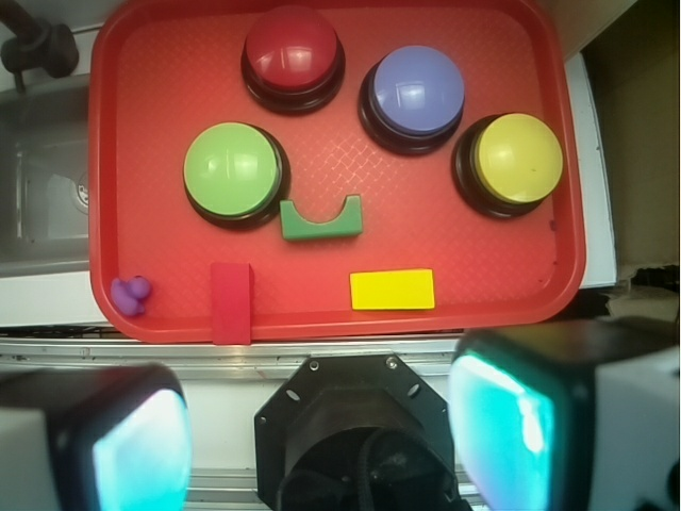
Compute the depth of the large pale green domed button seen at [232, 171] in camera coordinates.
Roughly 25.4 cm.
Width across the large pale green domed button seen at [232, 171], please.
Roughly 7.4 cm.
